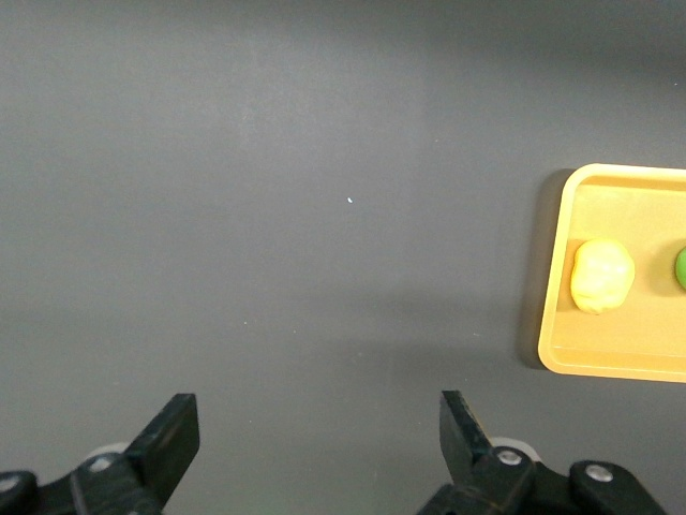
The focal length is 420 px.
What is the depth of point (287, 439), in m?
0.59
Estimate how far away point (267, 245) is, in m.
0.54
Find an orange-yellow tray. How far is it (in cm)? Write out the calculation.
Pixel: (629, 204)
Endpoints: (611, 376), (625, 166)
Span in pixels = √((625 − 611)² + (376 − 166)²) = 210 px
Physical span ≈ 26.4 cm
Distance = focal length × physical span ÷ span in pixels = 420 × 26.4 ÷ 210 = 52.8 cm
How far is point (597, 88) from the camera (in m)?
0.49
